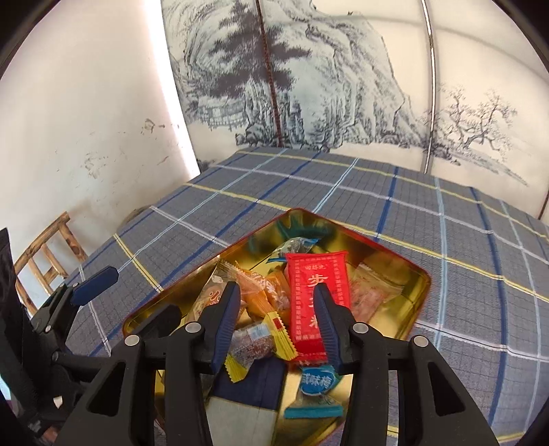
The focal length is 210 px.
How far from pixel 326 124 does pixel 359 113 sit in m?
0.100

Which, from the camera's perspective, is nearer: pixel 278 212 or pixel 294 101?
pixel 278 212

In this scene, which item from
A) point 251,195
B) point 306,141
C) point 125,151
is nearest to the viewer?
point 251,195

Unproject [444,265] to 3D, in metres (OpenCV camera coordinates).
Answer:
(0.189, 0.038, 0.178)

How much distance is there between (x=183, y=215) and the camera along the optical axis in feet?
0.865

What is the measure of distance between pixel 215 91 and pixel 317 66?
40.9cm

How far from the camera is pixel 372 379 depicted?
44 millimetres

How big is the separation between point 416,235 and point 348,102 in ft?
1.341

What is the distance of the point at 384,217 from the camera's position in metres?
0.240

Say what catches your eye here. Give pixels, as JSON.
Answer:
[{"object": "yellow-edged wrapper", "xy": [280, 337]}, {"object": "red tin", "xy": [424, 281]}, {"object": "bamboo chair", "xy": [47, 254]}, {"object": "clear-wrapped candy", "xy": [252, 340]}, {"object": "red rice-cake packet", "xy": [310, 291]}, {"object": "blue-and-white candy", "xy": [317, 380]}]

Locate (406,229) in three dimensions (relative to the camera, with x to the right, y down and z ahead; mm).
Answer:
(160, -4, 223)

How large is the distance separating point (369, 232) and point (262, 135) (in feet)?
1.860

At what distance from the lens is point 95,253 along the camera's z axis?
8.59 inches

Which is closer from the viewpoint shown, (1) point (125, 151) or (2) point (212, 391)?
(2) point (212, 391)

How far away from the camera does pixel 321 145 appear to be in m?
0.571

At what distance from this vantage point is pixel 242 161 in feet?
1.229

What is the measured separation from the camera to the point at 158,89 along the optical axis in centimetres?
64.4

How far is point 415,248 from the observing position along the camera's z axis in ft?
0.657
